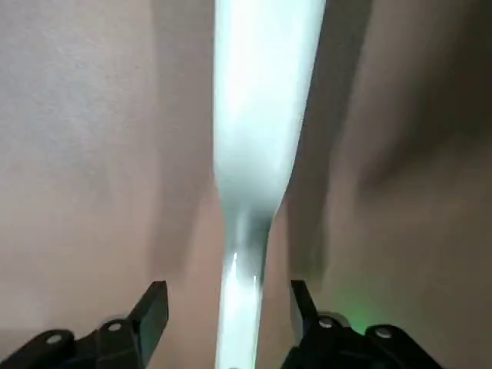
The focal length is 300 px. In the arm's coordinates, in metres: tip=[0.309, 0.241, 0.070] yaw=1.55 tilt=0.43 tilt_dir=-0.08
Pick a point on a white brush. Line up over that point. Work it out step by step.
White brush: at (265, 38)
Going straight down, the gripper lands at: (230, 290)
Offset right in the image: about 0.017 m
Offset up in the image: about 0.116 m
Image right, in the arm's axes = (cos(yaw), sin(yaw)) = (cos(1.55), sin(1.55)) = (0.021, 1.000)
Image up, in the arm's axes = (-sin(yaw), cos(yaw)) = (-1.000, 0.021)
Move = offset right * image right + offset up * image up = 0.017 * (0.021, 1.000) + 0.116 * (-1.000, 0.021) = (-0.116, 0.019) m
New position = tip + move = (0.309, 0.241) + (-0.116, 0.019) = (0.193, 0.260) m
Distance to move = sqrt((-0.116)^2 + 0.019^2) = 0.118 m
Lined up already (within 0.02 m)? 0.118 >= 0.02, so no
